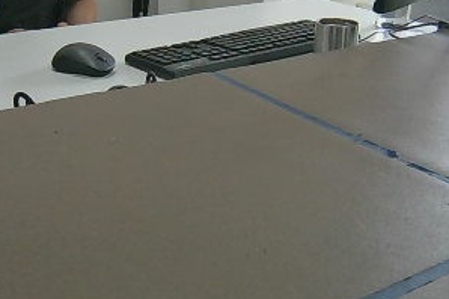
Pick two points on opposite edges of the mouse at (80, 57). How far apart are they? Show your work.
Real span ≈ 9.5 cm
Edge pixels: (55, 55), (115, 62)
Span in pixels = √((115 - 55)² + (62 - 55)²) = 60 px
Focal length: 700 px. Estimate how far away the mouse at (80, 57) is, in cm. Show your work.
Distance = focal length · real span / span in pixels = 700 · 9.5 / 60 = 110.8 cm
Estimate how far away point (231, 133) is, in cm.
61.2
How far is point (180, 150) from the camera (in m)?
0.574
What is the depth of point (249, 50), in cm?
117.9
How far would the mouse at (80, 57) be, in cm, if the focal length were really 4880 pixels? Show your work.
Distance = focal length · real span / span in pixels = 4880 · 9.5 / 60 = 772.7 cm
